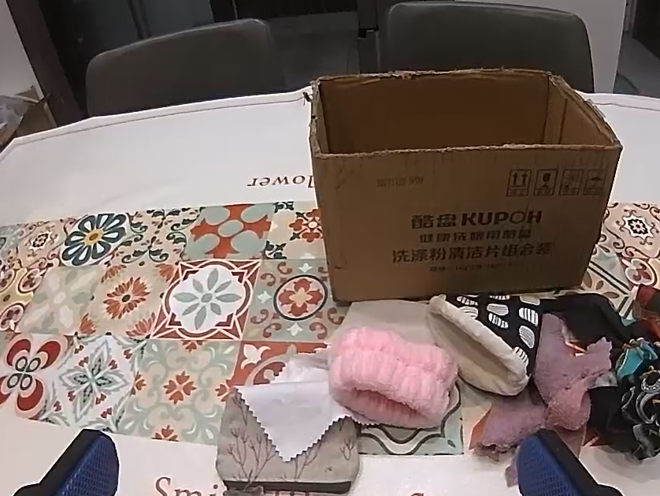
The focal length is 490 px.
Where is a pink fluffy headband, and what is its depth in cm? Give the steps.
Position in the image: (394, 381)
Edges: (329, 358), (448, 397)
Size in the image = sqrt((448 - 329)**2 + (397 - 358)**2) = 125 px
Real size ~ 8.8 cm
Distance from the camera = focal length * real size / size in the image = 490 * 8.8 / 125 = 34.5 cm
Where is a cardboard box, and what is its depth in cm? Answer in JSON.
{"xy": [461, 181], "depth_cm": 32.4}
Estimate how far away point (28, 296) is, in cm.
50.5
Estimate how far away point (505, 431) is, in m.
0.309
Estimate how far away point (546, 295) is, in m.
0.409
